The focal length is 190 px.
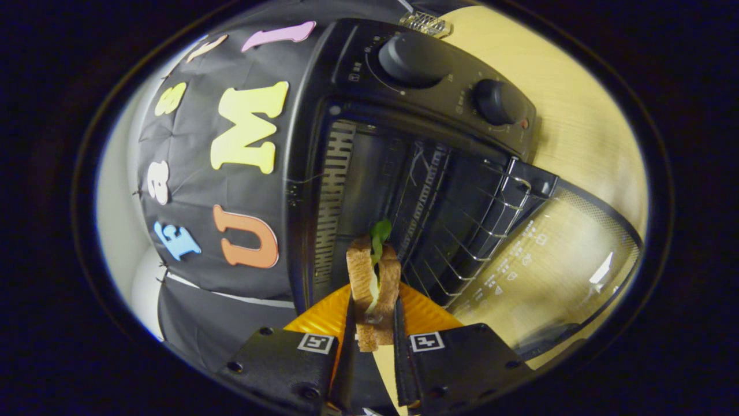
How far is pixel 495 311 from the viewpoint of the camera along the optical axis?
12.6 cm

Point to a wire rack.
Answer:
[462, 231]

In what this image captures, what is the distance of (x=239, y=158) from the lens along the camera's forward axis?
16.11 inches

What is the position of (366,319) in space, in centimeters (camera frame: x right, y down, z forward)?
(-0.5, 7.9, 9.9)

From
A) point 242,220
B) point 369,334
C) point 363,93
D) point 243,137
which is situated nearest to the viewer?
point 363,93

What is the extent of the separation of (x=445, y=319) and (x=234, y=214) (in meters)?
0.64

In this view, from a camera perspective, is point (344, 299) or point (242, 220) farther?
point (242, 220)

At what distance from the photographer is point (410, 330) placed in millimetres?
72

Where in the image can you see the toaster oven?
(415, 167)

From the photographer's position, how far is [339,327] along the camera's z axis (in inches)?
3.01

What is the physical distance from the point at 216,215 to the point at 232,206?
9.6cm

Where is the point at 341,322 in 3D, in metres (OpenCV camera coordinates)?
(-0.018, 0.069, 0.082)

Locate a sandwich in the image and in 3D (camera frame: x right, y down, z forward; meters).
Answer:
[373, 289], at (-0.001, 0.054, 0.103)

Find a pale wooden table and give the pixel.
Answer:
[578,115]

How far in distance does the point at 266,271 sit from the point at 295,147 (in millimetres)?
722

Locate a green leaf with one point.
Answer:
[380,232]

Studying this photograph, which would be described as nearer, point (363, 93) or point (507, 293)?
point (363, 93)

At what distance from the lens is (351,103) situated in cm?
7.6

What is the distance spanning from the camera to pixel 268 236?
0.54m

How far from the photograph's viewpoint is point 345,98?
7.3cm

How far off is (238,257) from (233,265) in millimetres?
71

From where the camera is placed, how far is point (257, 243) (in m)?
0.55
